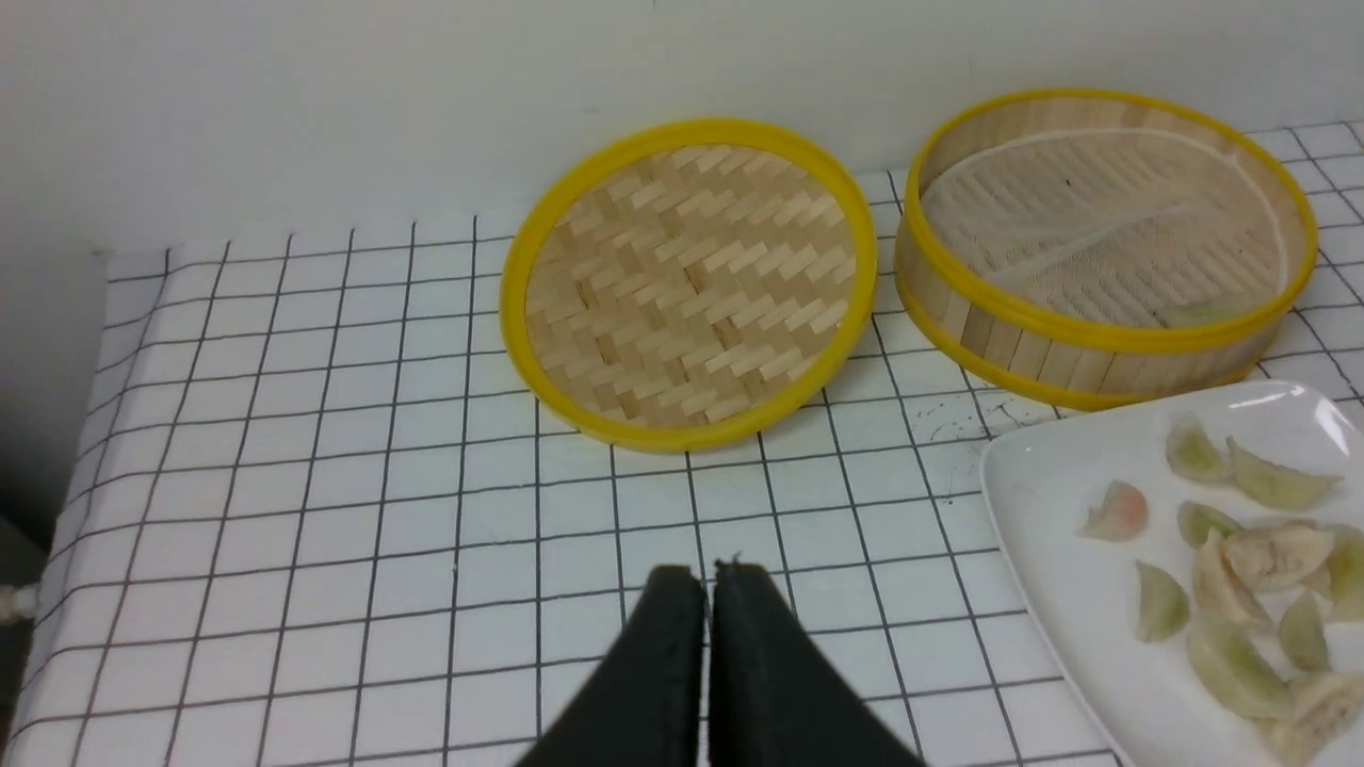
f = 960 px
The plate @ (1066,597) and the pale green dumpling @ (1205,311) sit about twenty-two centimetres from each other.
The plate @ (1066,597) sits fifty-two centimetres from the camera.
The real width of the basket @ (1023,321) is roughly twenty-five centimetres.
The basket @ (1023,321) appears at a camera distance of fifty-eight centimetres.
